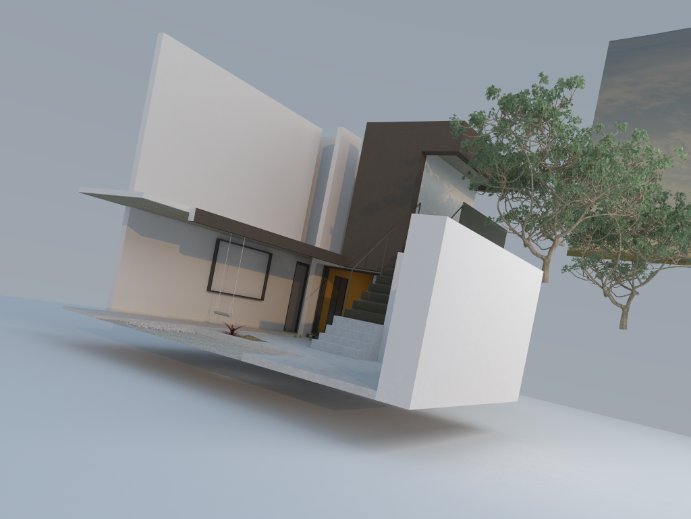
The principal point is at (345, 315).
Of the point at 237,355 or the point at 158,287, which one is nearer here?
the point at 237,355

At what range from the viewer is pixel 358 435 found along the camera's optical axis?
8.23m

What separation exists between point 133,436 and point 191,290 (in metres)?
8.21

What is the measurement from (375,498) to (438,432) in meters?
4.29

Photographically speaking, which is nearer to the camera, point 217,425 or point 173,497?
point 173,497

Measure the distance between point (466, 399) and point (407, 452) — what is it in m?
1.39

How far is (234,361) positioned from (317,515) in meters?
9.13

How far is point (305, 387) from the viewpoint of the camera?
11.7 m

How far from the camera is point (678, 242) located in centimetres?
1534

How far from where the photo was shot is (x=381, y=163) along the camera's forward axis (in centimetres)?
1505

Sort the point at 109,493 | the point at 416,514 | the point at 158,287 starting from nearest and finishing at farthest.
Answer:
the point at 109,493
the point at 416,514
the point at 158,287

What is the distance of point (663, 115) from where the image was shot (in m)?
22.5

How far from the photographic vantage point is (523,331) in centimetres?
1024

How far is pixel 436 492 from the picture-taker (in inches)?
243

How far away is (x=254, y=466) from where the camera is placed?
5845mm

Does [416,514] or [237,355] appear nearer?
[416,514]

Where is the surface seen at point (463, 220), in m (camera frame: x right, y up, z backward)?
(2.83, 2.29, -14.34)

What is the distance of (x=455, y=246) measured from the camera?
743 cm

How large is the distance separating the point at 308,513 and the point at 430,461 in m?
2.97

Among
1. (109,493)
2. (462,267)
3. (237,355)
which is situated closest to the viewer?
(109,493)

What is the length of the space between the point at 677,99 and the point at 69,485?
24.7 m

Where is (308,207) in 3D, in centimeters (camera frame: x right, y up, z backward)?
(-109, 320, -1765)

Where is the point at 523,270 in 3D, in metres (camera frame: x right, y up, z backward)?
(2.90, 0.74, -9.71)
